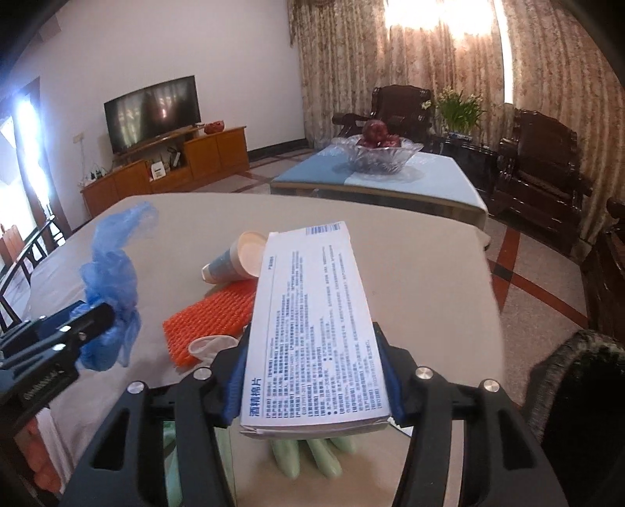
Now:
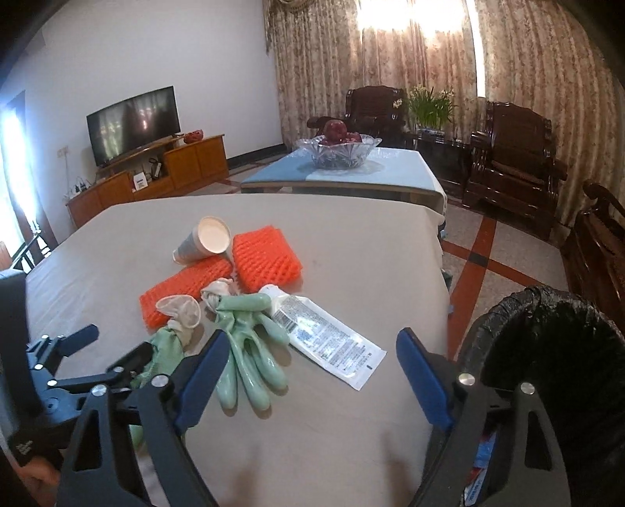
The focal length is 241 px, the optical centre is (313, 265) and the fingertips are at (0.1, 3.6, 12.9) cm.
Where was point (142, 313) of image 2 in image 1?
[167, 344]
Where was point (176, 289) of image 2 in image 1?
[210, 321]
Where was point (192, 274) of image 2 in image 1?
[229, 302]
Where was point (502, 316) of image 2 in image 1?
[560, 365]
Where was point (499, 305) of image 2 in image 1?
[556, 354]
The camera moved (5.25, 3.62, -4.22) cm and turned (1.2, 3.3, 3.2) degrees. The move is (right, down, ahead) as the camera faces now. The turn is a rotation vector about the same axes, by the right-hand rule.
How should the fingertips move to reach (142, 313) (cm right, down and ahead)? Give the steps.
Match in image 1: (167, 344)
Lens distortion: too large to triangulate
Depth by eye ≈ 23.4 cm
Right of the camera ≈ -20.9 cm
Down from the camera ≈ 5.9 cm
Offset = (right, down, depth) − fingertips = (-20.9, 5.9, 23.4) − (0.1, 3.6, 12.9) = (-21.0, 2.3, 10.5) cm
Would the fingertips close on that exact spot? no
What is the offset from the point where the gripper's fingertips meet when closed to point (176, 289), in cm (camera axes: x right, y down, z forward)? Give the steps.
Match in image 1: (210, 321)
Lens distortion: large, but it has little effect on this depth
With the camera's turn undone = (210, 321) rotated by (-1.2, -3.3, -3.2) degrees = (196, 334)
Shift in y = 334 − 289 = 45 px
Pixels from centre = 334 − 265 = 69 px
Depth = (focal length × move down − pixels from centre × move ahead) / shift = (241 × 3.62 − 69 × (-4.22)) / 45 = (872.42 − (-291.18)) / 45 = 1163.6 / 45 = 25.9 cm
Right of the camera ≈ -16.8 cm
Down from the camera ≈ 2.9 cm
Offset = (right, down, depth) − fingertips = (-16.8, 2.9, 25.9) − (0.1, 3.6, 12.9) = (-16.9, -0.7, 13.0) cm
Would the fingertips close on that exact spot? no
